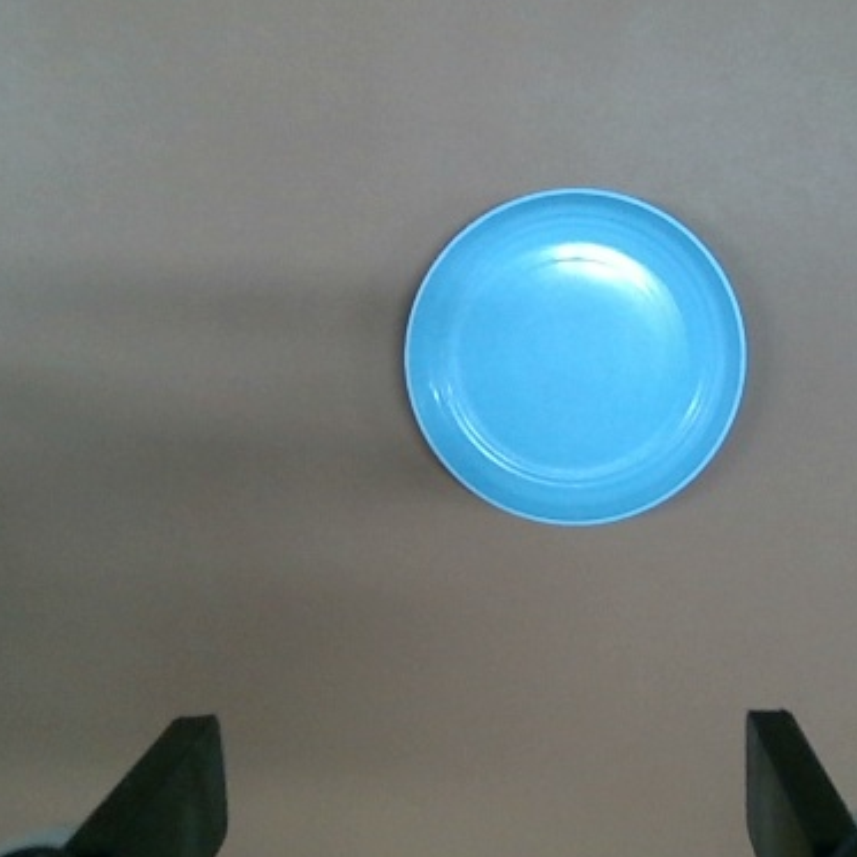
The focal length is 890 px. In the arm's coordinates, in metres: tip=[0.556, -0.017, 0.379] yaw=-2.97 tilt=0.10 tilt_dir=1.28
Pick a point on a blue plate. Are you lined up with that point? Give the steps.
Blue plate: at (577, 357)
Spot straight below the gripper: (547, 373)
Error right in the image ≈ 0.018 m
Error up in the image ≈ 0.009 m
Image right, in the arm's axes = (cos(yaw), sin(yaw)) = (cos(-2.97), sin(-2.97)) = (-0.985, -0.171)
Image up, in the arm's axes = (-sin(yaw), cos(yaw)) = (0.171, -0.985)
Move = error right × image right + error up × image up = 0.018 × (-0.985, -0.171) + 0.009 × (0.171, -0.985) = (-0.016, -0.012) m
Goal = tip + move = (0.556, -0.017) + (-0.016, -0.012) = (0.540, -0.029) m
Length of the move = √((-0.016)² + (-0.012)²) = 0.02000 m
Lined up (within 0.02 m)? 0.02000 ≥ 0.02, so no
